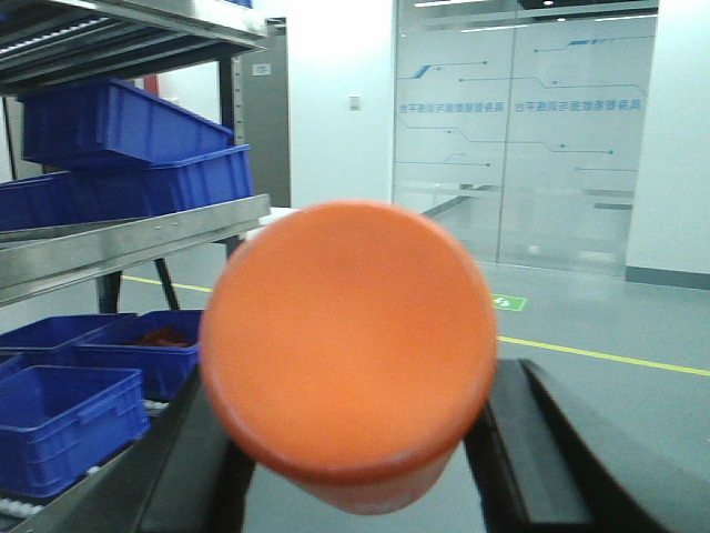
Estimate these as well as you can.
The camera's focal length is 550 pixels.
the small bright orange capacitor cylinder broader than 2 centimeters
Yes.
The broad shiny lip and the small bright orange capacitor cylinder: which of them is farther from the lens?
The broad shiny lip.
